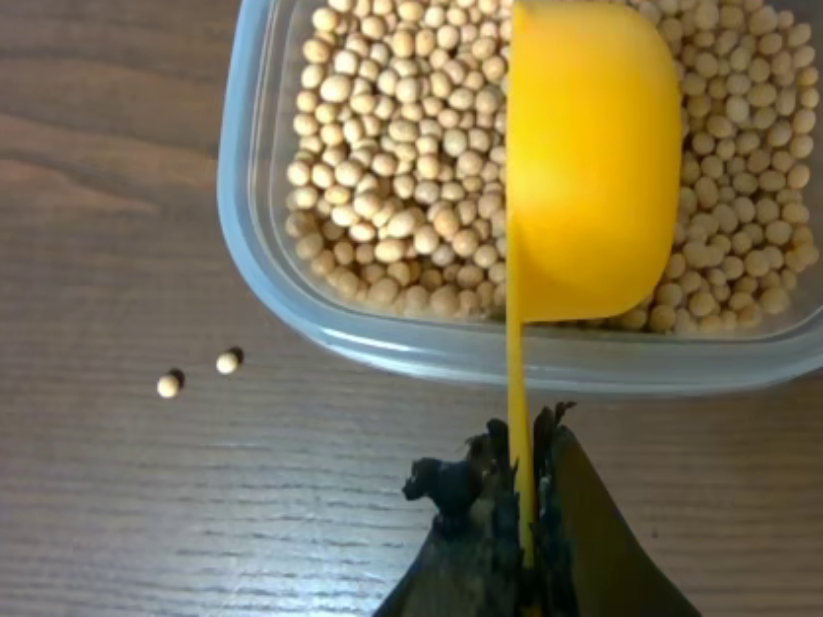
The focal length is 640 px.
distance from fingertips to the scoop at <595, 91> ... 8.0 cm
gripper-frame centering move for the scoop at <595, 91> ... right: 1.8 cm, up: 4.8 cm
